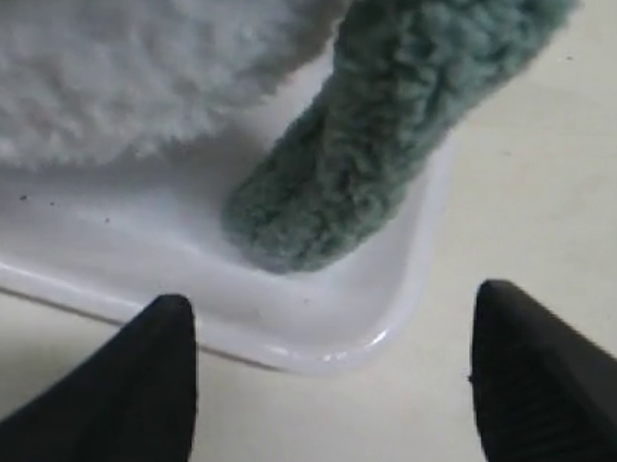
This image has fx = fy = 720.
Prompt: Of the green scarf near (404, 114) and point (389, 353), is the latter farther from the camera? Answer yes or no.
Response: yes

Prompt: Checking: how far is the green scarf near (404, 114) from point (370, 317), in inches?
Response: 4.3in

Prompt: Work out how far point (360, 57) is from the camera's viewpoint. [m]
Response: 0.098m

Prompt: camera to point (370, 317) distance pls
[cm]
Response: 20.3cm

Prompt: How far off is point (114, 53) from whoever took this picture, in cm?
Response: 10.2cm

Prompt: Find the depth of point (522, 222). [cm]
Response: 22.9cm

